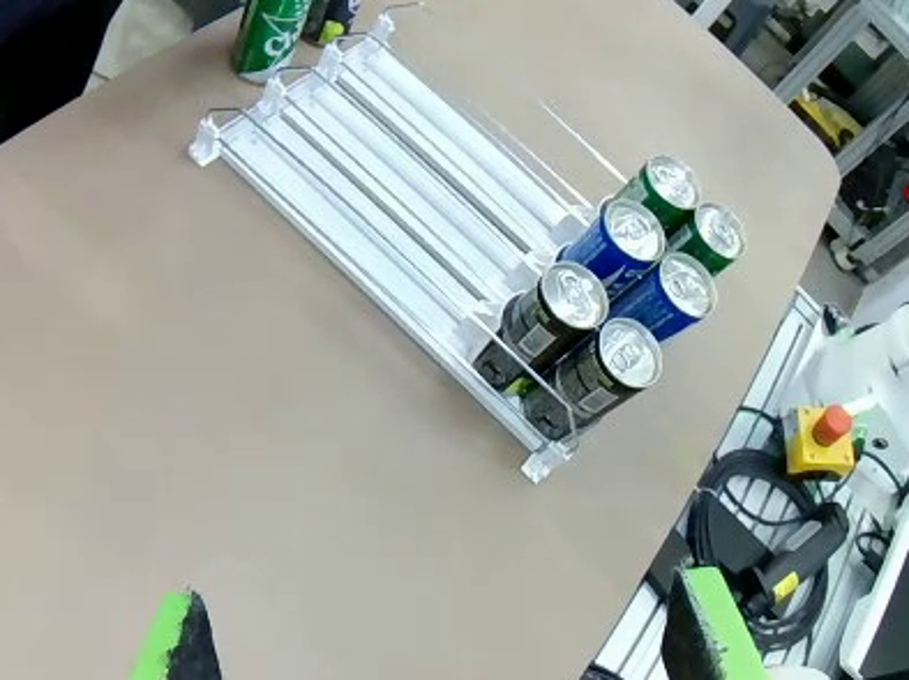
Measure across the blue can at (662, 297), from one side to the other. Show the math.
Real size ≈ 4.8 cm
Edges: (644, 277), (690, 326)
Size in pixels = √((690 - 644)² + (326 - 277)²) = 67 px
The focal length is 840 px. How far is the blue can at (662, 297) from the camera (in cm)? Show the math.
Depth = focal length · real size / size in pixels = 840 · 4.8 / 67 = 60.2 cm
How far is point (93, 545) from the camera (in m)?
0.505
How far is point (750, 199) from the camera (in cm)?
87.1
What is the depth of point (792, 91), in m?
2.051
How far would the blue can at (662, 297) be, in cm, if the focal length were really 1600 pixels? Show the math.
Depth = focal length · real size / size in pixels = 1600 · 4.8 / 67 = 114.6 cm
